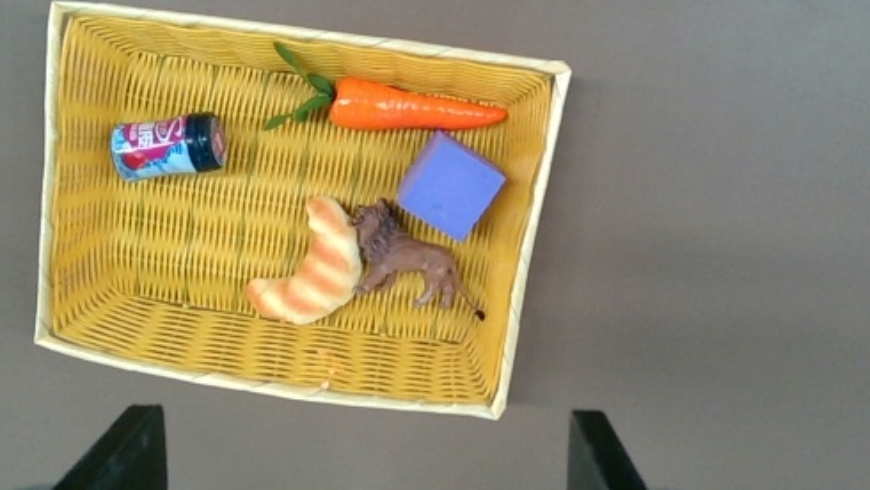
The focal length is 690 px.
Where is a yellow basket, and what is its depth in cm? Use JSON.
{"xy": [150, 261], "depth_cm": 60.4}
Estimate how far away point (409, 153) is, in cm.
58.3
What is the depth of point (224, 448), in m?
0.633
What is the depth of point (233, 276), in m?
0.604
